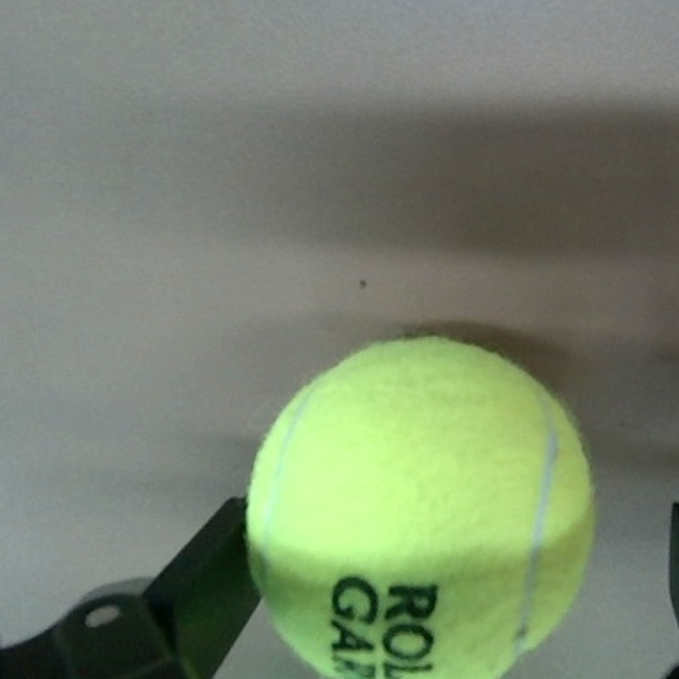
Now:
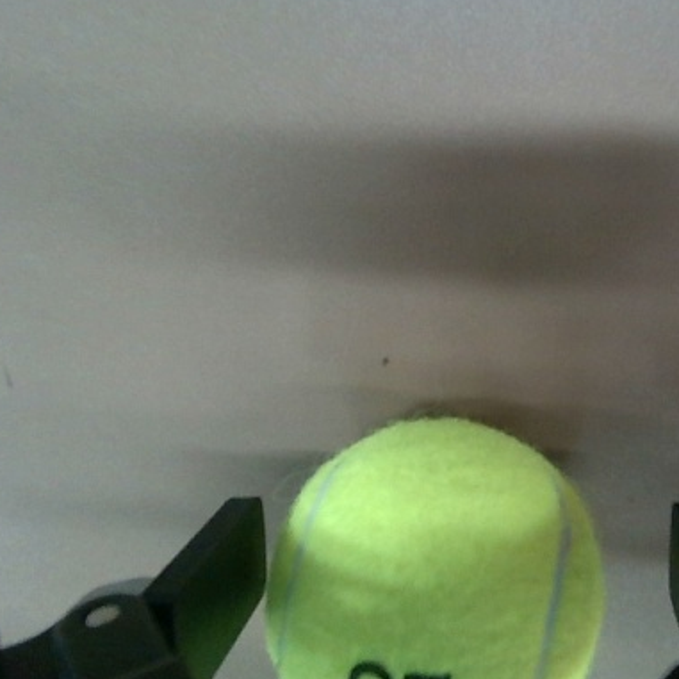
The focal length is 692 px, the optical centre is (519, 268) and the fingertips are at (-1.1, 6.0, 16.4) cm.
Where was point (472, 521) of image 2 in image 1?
[453, 433]
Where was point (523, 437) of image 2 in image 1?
[505, 353]
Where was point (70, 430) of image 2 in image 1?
[61, 399]
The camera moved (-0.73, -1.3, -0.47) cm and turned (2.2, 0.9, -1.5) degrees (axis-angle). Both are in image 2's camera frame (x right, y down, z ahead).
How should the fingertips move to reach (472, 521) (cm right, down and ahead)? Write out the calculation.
Match in image 1: (453, 433)
Lens distortion: small
Corrected for the turn = (453, 433) rotated by (-2.2, -0.9, 1.5) degrees = (437, 460)
Disparity in y = 460 − 521 = -61 px
Pixels from centre = 460 − 268 = 192 px
Depth = (focal length × move down − pixels from centre × move ahead) / disparity = (692 × (-1.3) − 192 × (-0.47)) / (-61) = (-899.6 − (-90.24)) / (-61) = -809.36 / (-61) = 13.3 cm
Right of the camera = (x − centre x) × depth / focal length = (472 − 519) × 13.3 / 692 = -0.9 cm
Down from the camera = (y − centre y) × depth / focal length = (521 − 268) × 13.3 / 692 = 4.9 cm
From the fingertips = (right, down, depth) − fingertips = (-0.9, 4.9, 13.3) − (-1.1, 6.0, 16.4) = (0.2, -1.1, -3.1) cm
If I closed now, would that point be between the fingertips? maybe
